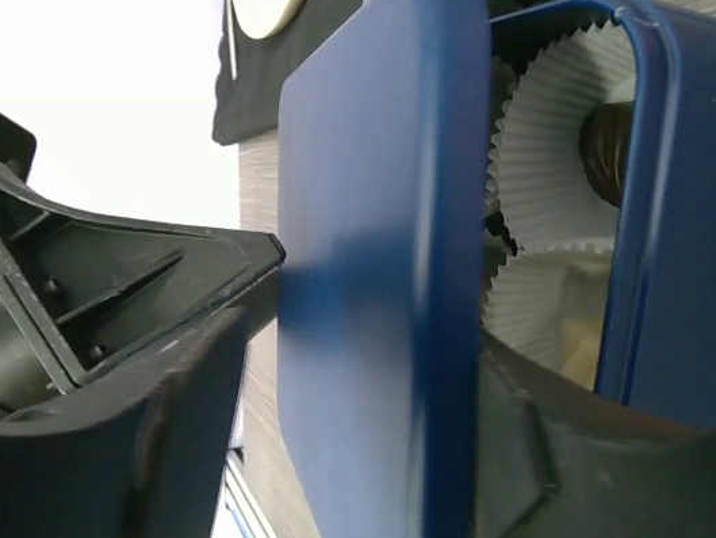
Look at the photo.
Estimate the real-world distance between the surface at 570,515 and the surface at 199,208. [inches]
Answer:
23 inches
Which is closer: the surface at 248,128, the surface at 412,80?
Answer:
the surface at 412,80
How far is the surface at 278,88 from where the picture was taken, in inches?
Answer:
15 inches
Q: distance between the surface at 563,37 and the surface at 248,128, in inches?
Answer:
14 inches
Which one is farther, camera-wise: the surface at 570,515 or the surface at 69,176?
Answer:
the surface at 69,176
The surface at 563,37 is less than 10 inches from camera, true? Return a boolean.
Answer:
true
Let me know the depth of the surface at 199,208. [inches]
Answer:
23 inches
